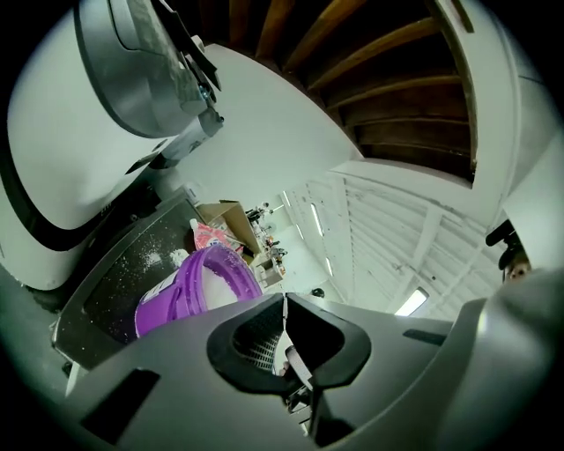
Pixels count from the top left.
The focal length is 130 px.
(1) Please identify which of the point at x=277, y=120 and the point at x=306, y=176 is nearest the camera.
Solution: the point at x=277, y=120
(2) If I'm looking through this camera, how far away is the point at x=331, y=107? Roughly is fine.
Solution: approx. 3ft
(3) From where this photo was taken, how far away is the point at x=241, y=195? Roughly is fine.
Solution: approx. 5ft
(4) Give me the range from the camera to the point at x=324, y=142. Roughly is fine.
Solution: approx. 4ft
